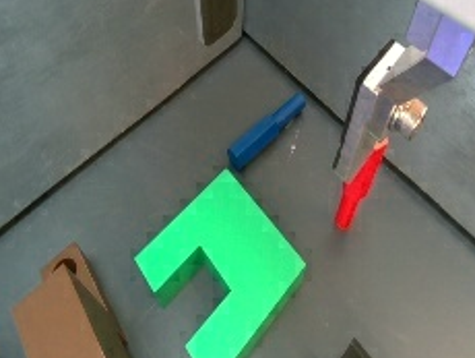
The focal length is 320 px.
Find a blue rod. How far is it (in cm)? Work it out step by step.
Location: (267, 133)
Endpoints: (259, 122), (276, 139)
Apparent span = sqrt((276 - 259)^2 + (139 - 122)^2) = 24 px
Physical span ≈ 2.4 cm
Distance from the camera = focal length * physical span / apparent span = 320 * 2.4 / 24 = 32.0 cm
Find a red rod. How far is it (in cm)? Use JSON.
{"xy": [360, 185], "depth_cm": 25.8}
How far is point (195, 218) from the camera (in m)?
0.281
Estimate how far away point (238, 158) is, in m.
0.327
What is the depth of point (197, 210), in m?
0.285
